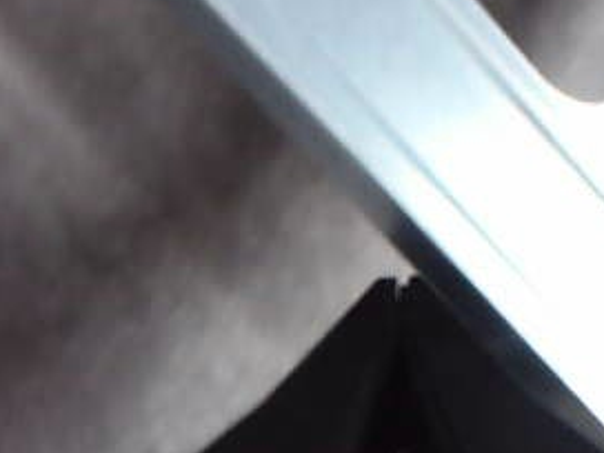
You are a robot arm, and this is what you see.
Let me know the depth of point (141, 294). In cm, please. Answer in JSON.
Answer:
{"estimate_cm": 14.9}
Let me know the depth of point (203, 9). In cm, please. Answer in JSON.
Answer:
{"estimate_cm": 9.7}
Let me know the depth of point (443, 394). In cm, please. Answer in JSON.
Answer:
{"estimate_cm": 9.9}
